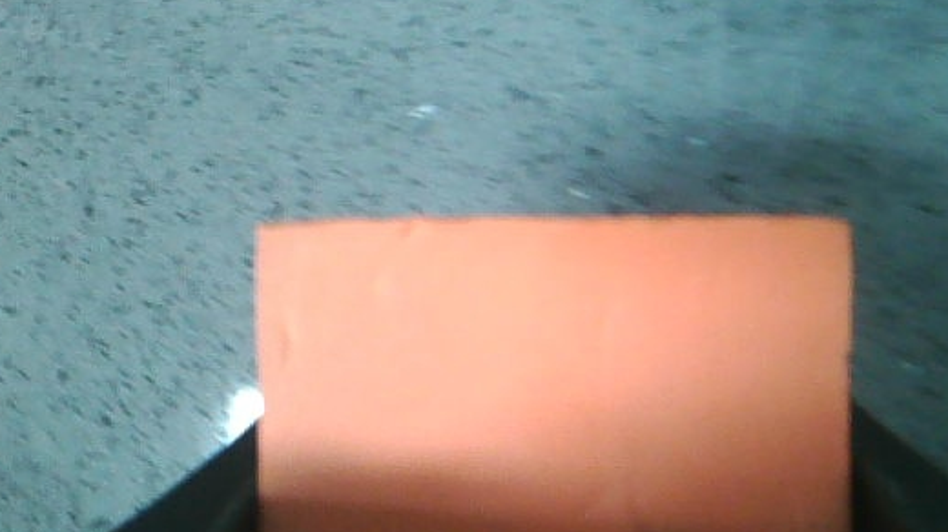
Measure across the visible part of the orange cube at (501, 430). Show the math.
Physical size ≈ 5.7 cm
Opposite edges: (259, 430), (850, 430)
Size in pixels = 850 - 259 = 591 px
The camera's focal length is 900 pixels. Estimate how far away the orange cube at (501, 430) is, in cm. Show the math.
Depth = focal length × physical size / size in pixels = 900 × 5.7 / 591 = 8.7 cm
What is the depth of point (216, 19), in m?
0.235
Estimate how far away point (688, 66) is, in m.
0.213
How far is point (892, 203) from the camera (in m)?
0.202
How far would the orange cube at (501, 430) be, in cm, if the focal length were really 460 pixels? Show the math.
Depth = focal length × physical size / size in pixels = 460 × 5.7 / 591 = 4.4 cm
